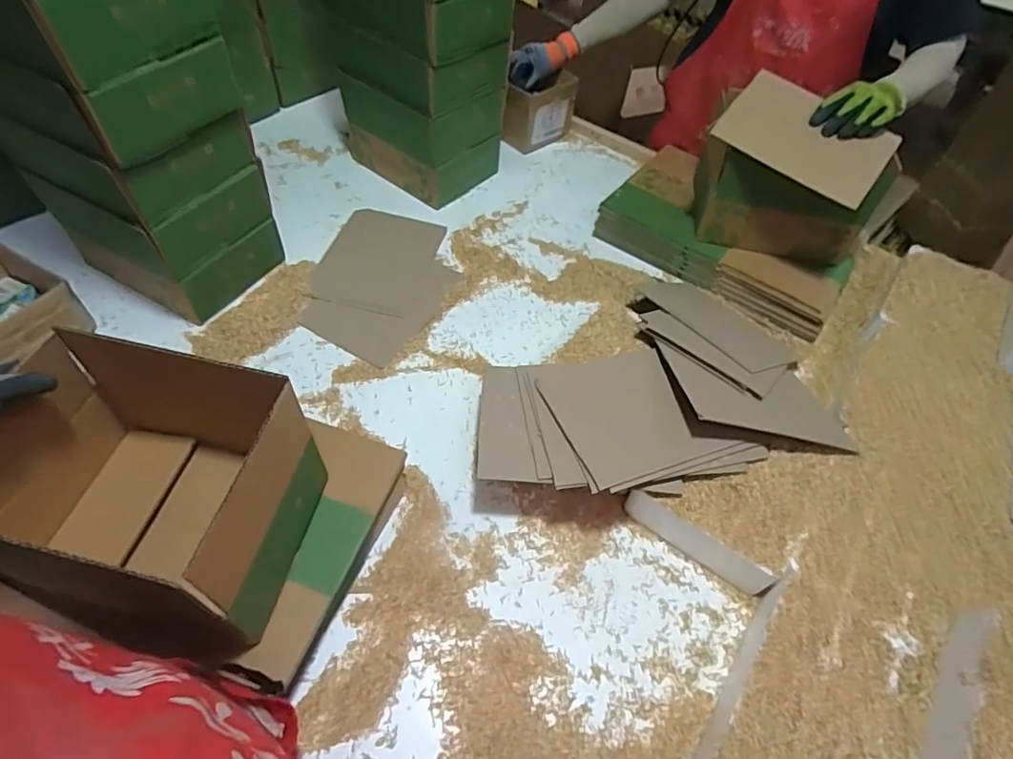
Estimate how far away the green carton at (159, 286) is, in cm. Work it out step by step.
Edge pixels: (84, 260), (284, 250)
Real size ≈ 32.0 cm
Size in the image = √((284 − 84)² + (260 − 250)²) = 200 px
Focal length ≈ 560 px
Depth = focal length × real size / size in the image = 560 × 32.0 / 200 = 89.6 cm
